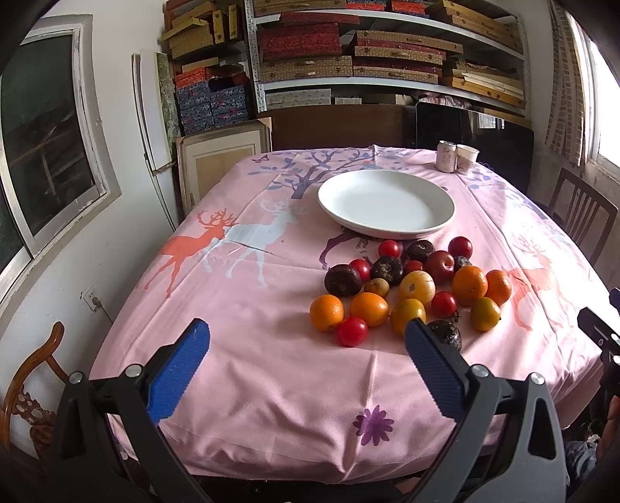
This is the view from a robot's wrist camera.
Any idea how wide the small red tomato seen at <352, 332> is? Roughly is fine.
=> 3 cm
Work out how far the pink deer-print cloth seen at <276, 402> is from the camera's viewpoint. Roughly is fine.
=> 17 cm
